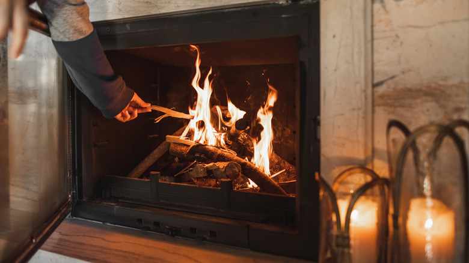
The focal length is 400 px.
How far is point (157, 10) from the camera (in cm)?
90.9
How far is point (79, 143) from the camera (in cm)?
105.4
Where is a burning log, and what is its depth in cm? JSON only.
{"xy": [228, 157], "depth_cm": 108.7}
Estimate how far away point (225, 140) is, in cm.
117.8
